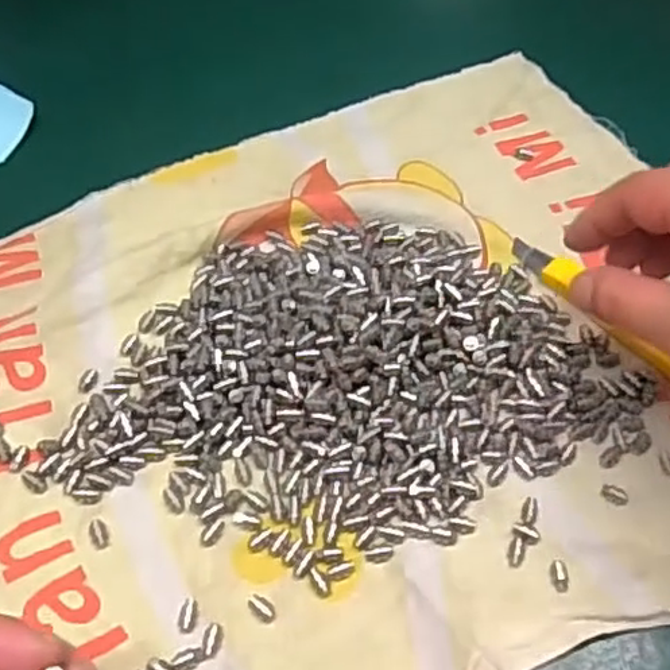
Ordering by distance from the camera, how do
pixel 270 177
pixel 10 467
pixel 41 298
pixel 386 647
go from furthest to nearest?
pixel 270 177 → pixel 41 298 → pixel 10 467 → pixel 386 647

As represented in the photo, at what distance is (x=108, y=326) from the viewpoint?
1.170ft

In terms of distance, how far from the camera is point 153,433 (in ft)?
1.076

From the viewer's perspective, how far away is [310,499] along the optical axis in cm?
31.7

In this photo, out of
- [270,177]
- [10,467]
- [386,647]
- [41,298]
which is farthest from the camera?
[270,177]

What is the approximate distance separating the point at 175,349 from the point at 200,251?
55 millimetres

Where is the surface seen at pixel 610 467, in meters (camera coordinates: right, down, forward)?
(0.110, 0.052, 0.328)

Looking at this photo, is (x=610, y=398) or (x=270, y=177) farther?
(x=270, y=177)

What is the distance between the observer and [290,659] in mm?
288

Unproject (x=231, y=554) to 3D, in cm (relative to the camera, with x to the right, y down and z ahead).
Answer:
(-3.8, 8.0, 30.8)

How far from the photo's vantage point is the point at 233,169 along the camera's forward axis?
0.415 metres

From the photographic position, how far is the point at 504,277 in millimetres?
377

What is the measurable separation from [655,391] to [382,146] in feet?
0.609

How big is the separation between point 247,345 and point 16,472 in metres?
0.101

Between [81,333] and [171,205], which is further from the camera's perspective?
[171,205]

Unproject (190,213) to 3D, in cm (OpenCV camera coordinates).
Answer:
(-7.2, -6.1, 40.2)

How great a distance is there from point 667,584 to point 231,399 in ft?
0.583

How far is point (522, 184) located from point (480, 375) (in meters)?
0.124

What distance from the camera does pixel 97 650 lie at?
28.8cm

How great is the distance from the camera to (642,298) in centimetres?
28.4

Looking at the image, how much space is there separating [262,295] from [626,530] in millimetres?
173

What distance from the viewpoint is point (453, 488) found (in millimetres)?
318

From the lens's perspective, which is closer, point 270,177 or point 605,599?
point 605,599
